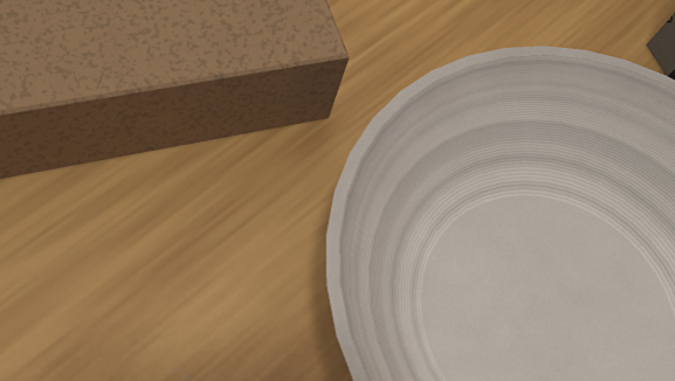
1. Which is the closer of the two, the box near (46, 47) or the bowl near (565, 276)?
The box is closer.
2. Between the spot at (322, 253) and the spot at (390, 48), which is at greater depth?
The spot at (390, 48) is farther.
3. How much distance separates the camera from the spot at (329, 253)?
I'd say 17 cm.
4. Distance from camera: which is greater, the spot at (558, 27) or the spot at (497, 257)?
Farther: the spot at (558, 27)
